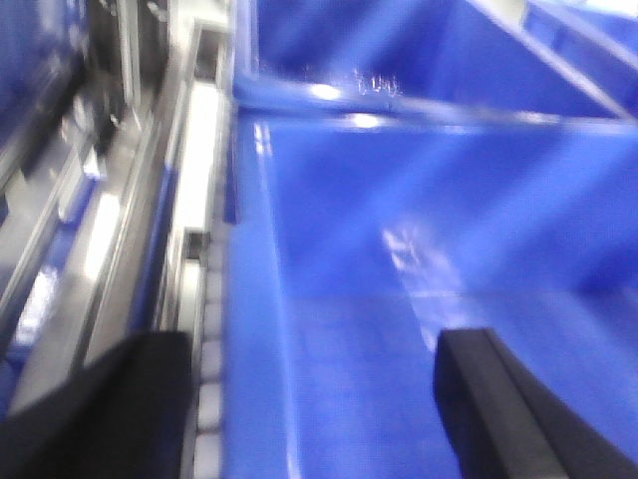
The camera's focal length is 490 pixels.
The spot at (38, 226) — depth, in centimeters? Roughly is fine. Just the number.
44
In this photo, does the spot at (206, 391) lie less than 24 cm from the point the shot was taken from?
no
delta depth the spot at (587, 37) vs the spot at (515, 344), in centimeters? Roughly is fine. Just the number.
27
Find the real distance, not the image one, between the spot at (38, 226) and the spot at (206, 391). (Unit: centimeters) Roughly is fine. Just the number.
23
